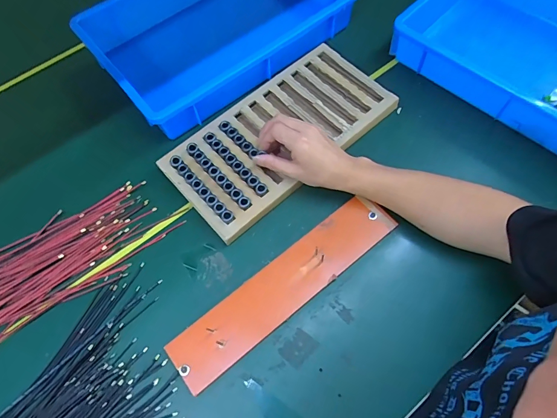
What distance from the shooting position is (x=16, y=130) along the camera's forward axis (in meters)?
0.583

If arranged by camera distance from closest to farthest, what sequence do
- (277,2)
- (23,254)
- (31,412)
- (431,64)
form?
(31,412)
(23,254)
(431,64)
(277,2)

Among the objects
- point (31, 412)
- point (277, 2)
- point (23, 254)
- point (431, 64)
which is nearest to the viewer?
point (31, 412)

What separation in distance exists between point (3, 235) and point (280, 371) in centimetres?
46.0

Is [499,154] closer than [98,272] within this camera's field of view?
No

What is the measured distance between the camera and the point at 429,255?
477 mm

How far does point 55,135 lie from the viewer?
0.581 meters

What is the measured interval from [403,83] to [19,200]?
642 millimetres

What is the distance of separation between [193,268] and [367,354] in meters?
0.254

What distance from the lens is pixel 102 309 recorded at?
1.558 ft

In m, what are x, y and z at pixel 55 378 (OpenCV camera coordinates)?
(-0.272, 0.207, 0.437)

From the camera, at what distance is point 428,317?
45.1 cm

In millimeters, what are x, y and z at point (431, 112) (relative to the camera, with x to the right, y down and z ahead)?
(246, -155, 578)

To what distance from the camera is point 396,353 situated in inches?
17.35

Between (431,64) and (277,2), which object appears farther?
(277,2)

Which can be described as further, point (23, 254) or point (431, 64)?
point (431, 64)

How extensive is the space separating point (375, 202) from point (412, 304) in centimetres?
14.3

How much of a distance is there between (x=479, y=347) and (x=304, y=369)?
0.689 ft

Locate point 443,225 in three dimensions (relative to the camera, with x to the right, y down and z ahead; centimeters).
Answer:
(21.4, 2.1, 46.6)

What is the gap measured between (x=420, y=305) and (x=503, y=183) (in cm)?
24.8

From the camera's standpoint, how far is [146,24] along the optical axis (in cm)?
65.5

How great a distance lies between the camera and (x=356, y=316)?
46.1 cm

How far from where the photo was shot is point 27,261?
49.9 cm
